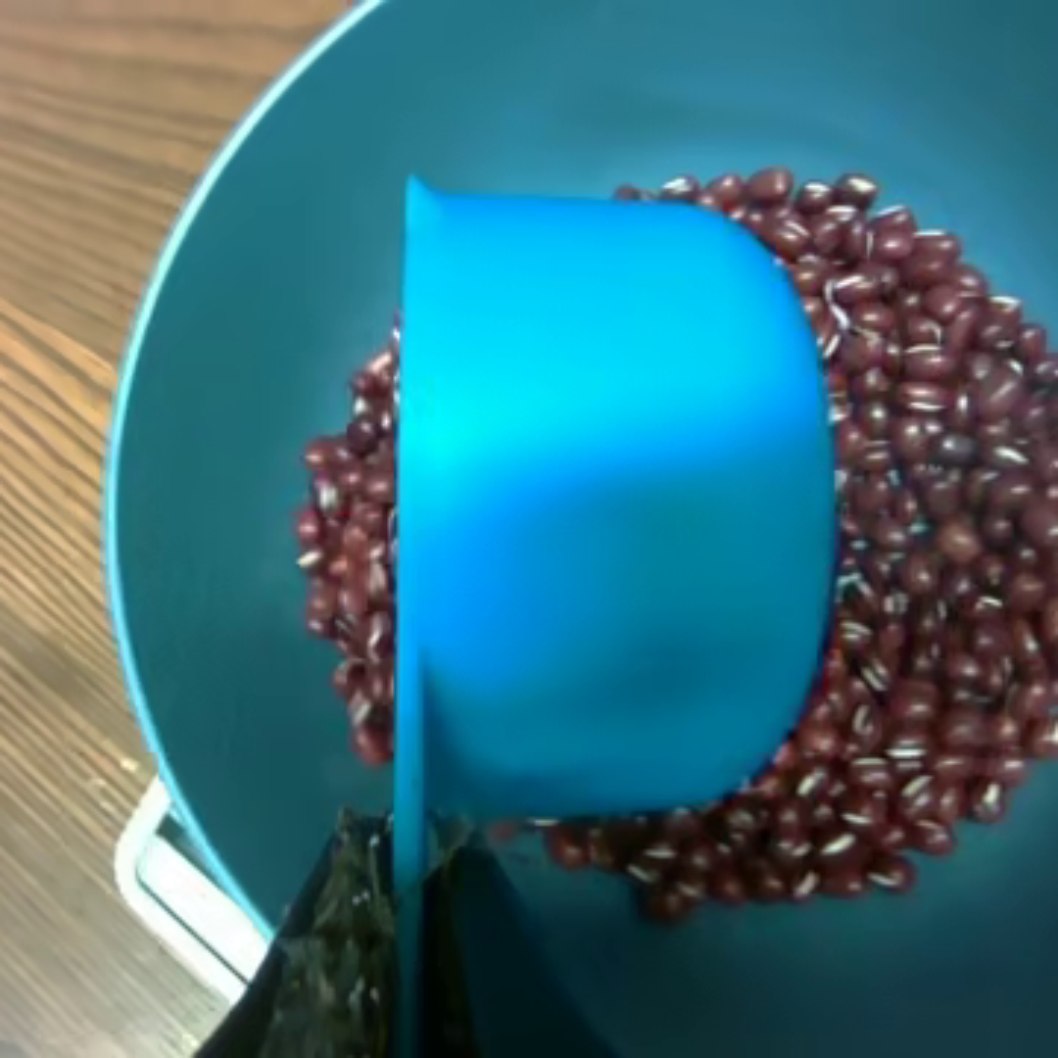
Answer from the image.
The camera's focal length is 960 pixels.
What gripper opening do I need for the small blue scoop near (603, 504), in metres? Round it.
Around 0.05 m
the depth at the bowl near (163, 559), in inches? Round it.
Around 6 in
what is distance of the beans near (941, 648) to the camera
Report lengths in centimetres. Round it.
Around 15 cm
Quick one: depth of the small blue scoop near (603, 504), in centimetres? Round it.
Around 10 cm
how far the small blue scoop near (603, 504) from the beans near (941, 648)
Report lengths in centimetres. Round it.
Around 9 cm
